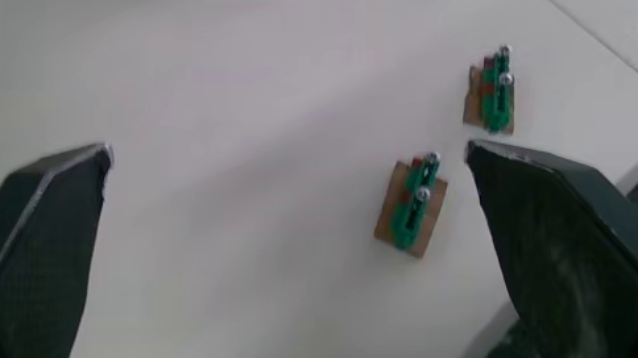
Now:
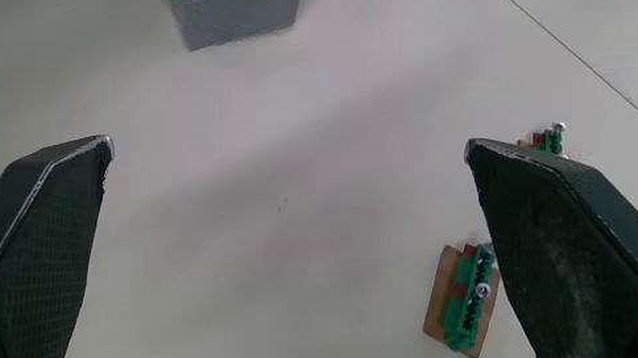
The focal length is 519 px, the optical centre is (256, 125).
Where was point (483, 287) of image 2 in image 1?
[423, 191]
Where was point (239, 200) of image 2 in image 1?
[206, 126]
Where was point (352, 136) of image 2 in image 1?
[313, 66]
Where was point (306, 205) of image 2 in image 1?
[267, 128]
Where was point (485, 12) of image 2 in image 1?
out of view
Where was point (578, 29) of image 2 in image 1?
out of view
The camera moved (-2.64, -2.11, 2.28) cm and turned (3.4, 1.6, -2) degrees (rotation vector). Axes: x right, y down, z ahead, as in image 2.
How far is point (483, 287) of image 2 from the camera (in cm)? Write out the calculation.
Match in image 1: (423, 191)
Lens distortion: small
With the camera's turn undone = (423, 191) rotated by (-3.4, -1.6, 2) degrees = (406, 227)
Shift in x = 406 - 483 = -77 px
Pixels from centre = 406 - 256 = 150 px
Depth = (focal length * move right - pixels from centre * move ahead) / shift = (519 * (-2.64) - 150 * 2.28) / (-77) = (-1370.16 - 342) / (-77) = -1712.16 / (-77) = 22.2 cm
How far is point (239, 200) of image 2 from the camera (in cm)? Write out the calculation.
Match in image 1: (206, 126)
Lens distortion: small
With the camera's turn undone = (206, 126) rotated by (-3.4, -1.6, 2) degrees = (191, 155)
Shift in x = 191 - 239 = -48 px
Pixels from centre = 191 - 256 = -65 px
Depth = (focal length * move right - pixels from centre * move ahead) / shift = (519 * (-2.64) - (-65) * 2.28) / (-48) = (-1370.16 - (-148.2)) / (-48) = -1221.96 / (-48) = 25.5 cm
